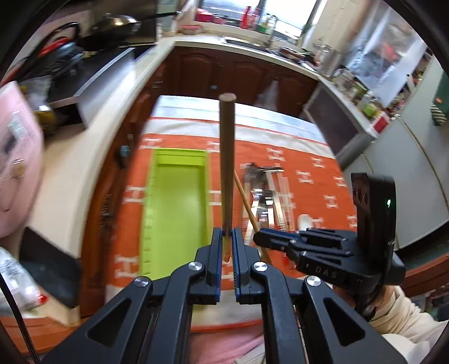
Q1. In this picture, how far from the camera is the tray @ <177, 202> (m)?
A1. 0.338 m.

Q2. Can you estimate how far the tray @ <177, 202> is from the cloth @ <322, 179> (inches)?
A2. 17.2 in.

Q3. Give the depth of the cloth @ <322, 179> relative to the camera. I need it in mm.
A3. 481 mm.

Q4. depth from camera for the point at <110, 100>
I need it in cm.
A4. 32.3 cm.

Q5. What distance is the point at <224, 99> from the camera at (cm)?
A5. 6.0 cm.

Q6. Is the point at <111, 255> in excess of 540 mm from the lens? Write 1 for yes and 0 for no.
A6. 0

